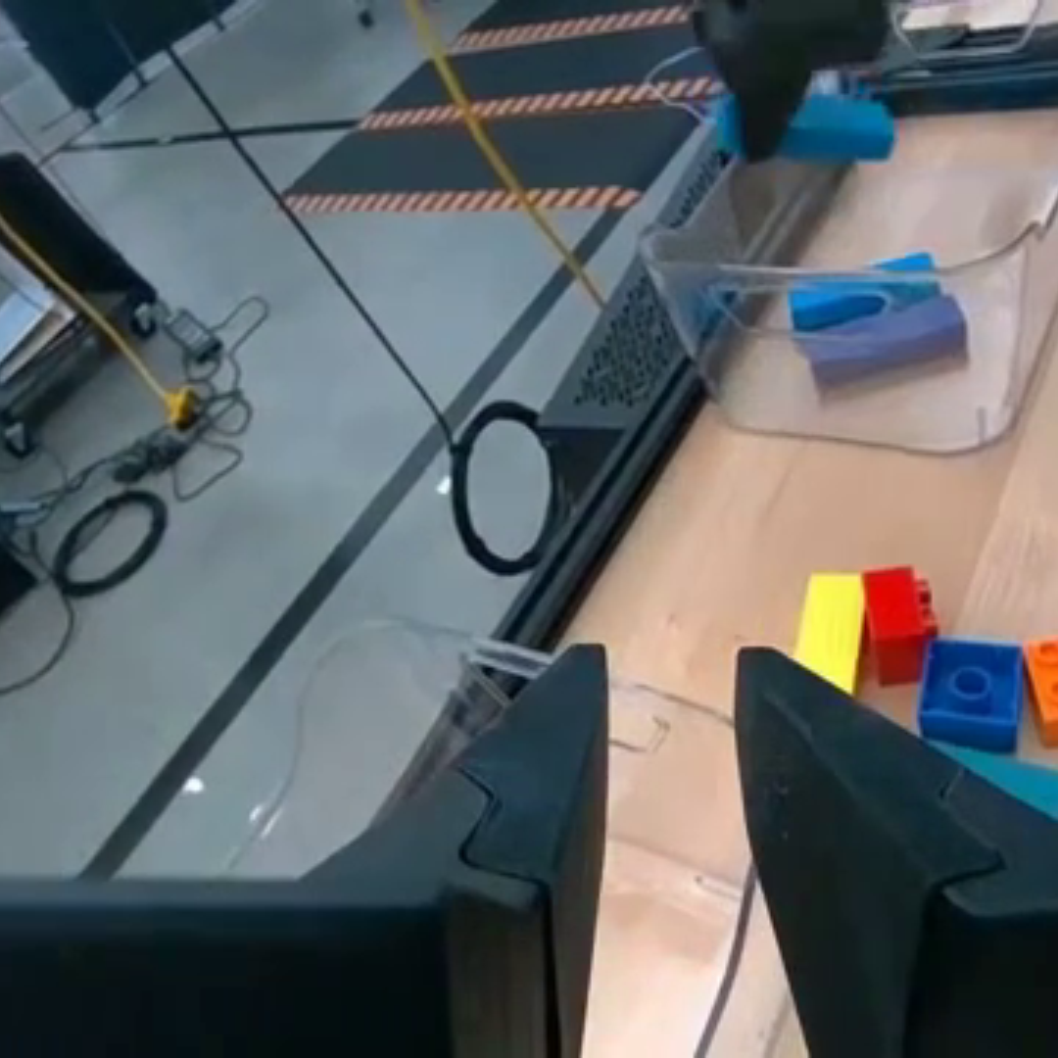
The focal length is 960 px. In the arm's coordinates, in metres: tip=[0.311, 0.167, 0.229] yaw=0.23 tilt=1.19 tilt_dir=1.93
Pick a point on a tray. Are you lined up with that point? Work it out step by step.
Tray: at (1018, 295)
Where the gripper would land if it went straight down: below the picture
Offset right in the picture: about 0.120 m
Offset up in the picture: about 0.268 m
Picture right, in the arm's axes = (cos(yaw), sin(yaw)) = (cos(0.23), sin(0.23)) = (0.974, 0.228)
Picture up, in the arm's axes = (-sin(yaw), cos(yaw)) = (-0.228, 0.974)
Move = offset right * picture right + offset up * picture up = 0.120 * (0.974, 0.228) + 0.268 * (-0.228, 0.974) = (0.056, 0.288) m
New position = tip + move = (0.311, 0.167) + (0.056, 0.288) = (0.367, 0.455) m
Distance to move = sqrt(0.056^2 + 0.288^2) = 0.293 m
Lined up (within 0.02 m)? 0.293 >= 0.02, so no
